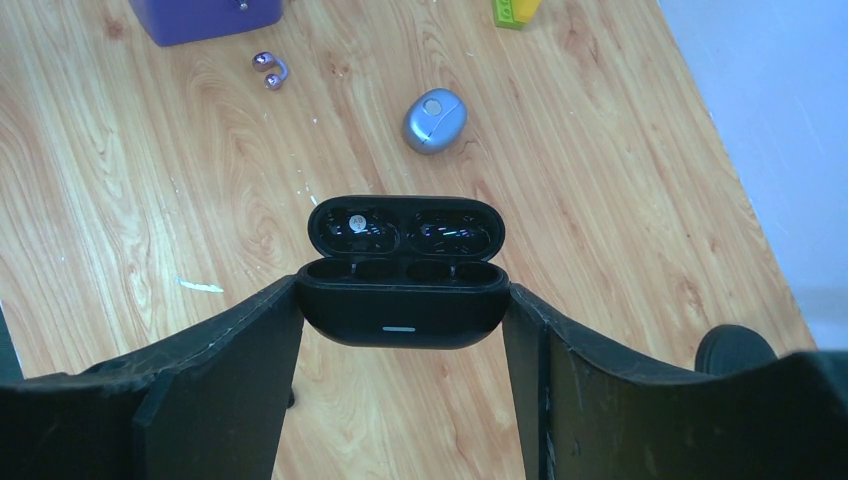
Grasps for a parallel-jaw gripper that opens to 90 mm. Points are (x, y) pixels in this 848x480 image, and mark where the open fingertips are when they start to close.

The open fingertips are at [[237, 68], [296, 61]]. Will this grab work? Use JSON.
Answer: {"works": true}

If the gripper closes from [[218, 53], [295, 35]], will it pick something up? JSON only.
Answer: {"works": false, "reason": "misses"}

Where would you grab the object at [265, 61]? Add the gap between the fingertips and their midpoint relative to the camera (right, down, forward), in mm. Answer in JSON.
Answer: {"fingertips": [[227, 76], [305, 54]], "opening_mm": 68, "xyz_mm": [-126, -144, 356]}

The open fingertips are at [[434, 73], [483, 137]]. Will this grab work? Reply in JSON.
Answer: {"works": false, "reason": "slips"}

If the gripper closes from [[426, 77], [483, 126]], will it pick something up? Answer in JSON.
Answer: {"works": false, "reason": "slips"}

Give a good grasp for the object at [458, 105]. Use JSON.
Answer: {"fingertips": [[404, 99], [459, 153]]}

